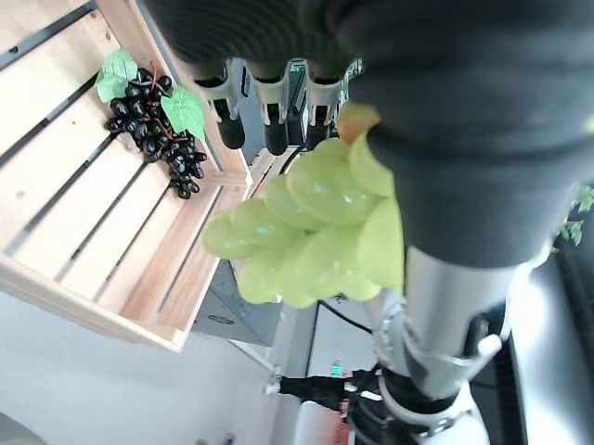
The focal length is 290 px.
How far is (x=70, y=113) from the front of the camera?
0.944ft

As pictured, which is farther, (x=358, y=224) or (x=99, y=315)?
(x=99, y=315)

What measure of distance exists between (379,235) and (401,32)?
0.185ft

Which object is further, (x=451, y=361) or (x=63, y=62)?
(x=63, y=62)

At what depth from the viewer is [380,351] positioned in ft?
0.76

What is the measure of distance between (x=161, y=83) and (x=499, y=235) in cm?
39.5

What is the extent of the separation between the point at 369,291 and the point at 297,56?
0.264 feet

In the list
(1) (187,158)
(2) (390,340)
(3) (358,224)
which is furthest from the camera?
(1) (187,158)

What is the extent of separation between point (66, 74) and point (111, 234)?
164mm

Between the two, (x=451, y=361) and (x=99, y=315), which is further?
(x=99, y=315)

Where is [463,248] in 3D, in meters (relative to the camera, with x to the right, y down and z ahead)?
(0.034, 0.002, 0.060)

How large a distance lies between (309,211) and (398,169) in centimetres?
4.9

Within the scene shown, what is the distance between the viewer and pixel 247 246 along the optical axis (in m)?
0.12

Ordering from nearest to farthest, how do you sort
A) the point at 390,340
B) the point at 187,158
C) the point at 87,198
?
the point at 390,340, the point at 87,198, the point at 187,158

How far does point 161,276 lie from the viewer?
1.244ft

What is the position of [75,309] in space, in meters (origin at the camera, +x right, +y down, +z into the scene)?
(-0.189, 0.059, 0.244)

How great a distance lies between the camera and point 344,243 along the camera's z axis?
0.10 metres

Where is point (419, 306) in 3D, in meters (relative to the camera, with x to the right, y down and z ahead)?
(0.031, 0.018, 0.075)

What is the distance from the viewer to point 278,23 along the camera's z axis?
6.4 cm

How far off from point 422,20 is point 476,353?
77 millimetres

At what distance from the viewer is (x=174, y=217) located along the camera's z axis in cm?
42.2

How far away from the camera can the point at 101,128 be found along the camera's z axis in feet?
1.04

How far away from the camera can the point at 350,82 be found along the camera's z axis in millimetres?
63
